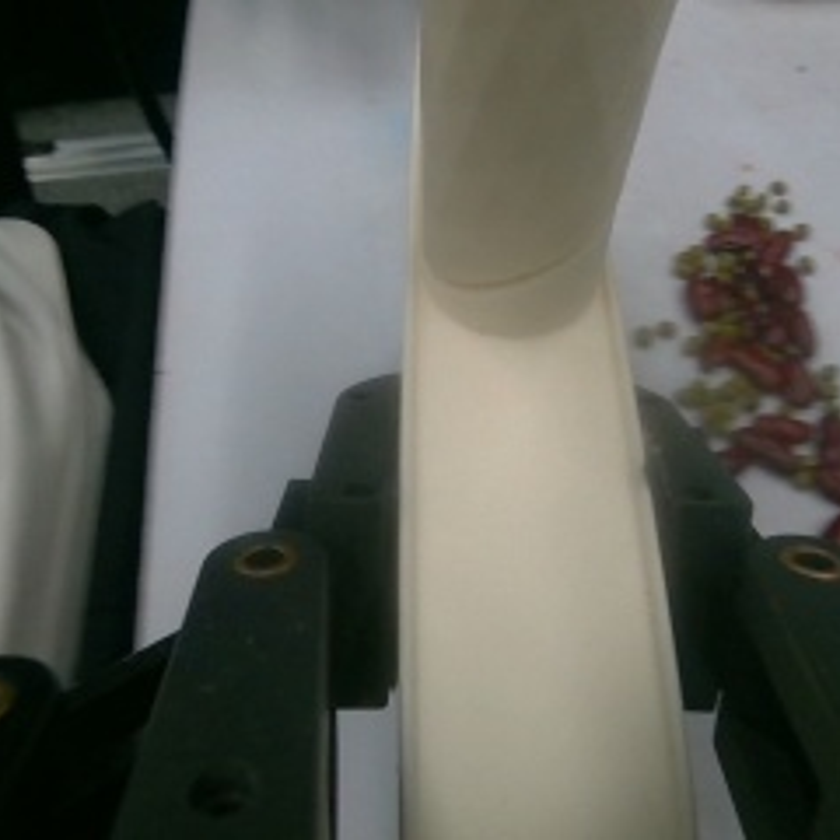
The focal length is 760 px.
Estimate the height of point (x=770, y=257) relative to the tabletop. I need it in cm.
around 0.0 centimeters
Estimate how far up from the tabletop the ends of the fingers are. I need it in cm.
around 6.2 centimeters
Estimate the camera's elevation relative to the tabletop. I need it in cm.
around 15.9 centimeters
